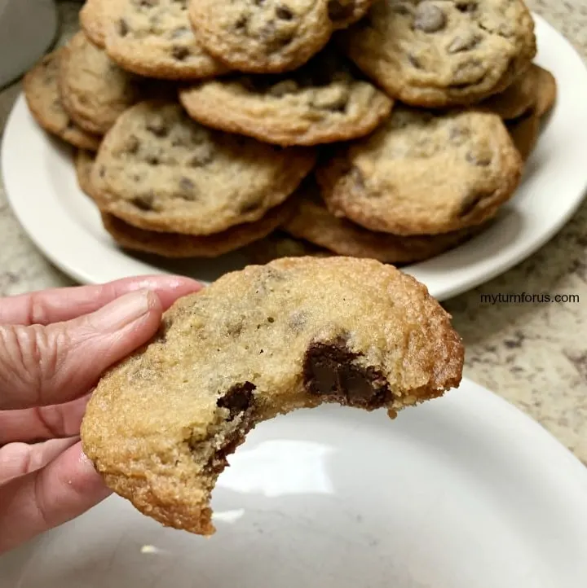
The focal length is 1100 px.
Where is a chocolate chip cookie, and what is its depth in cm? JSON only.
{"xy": [260, 371], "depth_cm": 22.2}
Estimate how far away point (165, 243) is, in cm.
32.9
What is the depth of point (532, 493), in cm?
26.6
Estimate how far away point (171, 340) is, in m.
0.234
